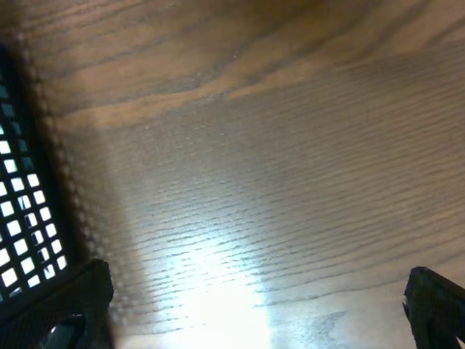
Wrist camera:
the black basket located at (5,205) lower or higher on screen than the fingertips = higher
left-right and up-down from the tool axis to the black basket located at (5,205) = left: 14.9 cm, down: 2.3 cm
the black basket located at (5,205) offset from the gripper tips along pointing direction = 8.7 cm
